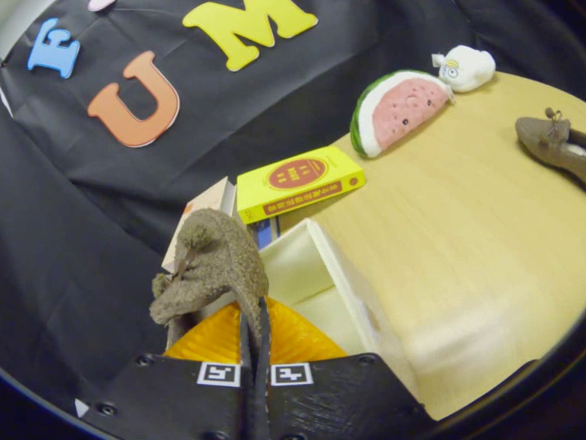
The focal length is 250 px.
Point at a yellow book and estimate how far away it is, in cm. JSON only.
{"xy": [299, 183], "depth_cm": 49.6}
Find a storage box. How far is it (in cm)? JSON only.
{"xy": [336, 276], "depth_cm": 17.7}
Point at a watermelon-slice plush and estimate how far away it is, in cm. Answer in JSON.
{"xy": [397, 111], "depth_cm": 45.9}
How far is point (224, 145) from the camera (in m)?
0.799
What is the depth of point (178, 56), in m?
0.647
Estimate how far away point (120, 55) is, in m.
0.622
